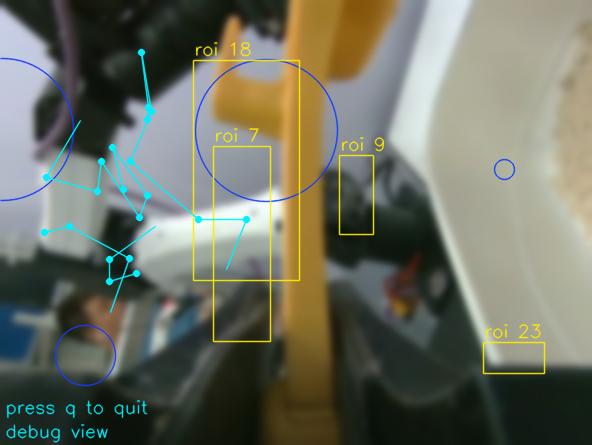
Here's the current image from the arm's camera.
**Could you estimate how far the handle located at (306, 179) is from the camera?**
Its depth is about 11.6 centimeters.

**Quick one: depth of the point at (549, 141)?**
Depth: 35.2 centimeters.

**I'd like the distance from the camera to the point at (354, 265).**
It's 51.6 centimeters away.

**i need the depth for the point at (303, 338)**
Approximately 9.9 centimeters.

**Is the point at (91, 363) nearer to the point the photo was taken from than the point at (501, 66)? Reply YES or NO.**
NO

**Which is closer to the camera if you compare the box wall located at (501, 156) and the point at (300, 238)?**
The point at (300, 238), I think.

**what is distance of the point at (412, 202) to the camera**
Roughly 57.6 centimeters from the viewpoint.

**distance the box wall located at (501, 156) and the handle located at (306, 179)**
My estimate is 29.5 centimeters.

